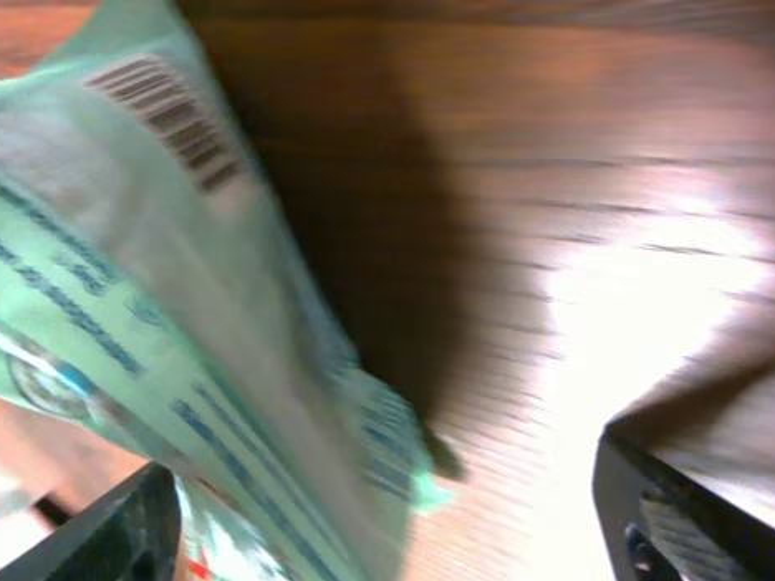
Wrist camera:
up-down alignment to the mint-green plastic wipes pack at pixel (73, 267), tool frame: up by 44mm
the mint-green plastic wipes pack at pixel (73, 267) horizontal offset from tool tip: left by 41mm
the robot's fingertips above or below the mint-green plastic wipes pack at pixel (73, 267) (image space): below
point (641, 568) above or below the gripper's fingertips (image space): below
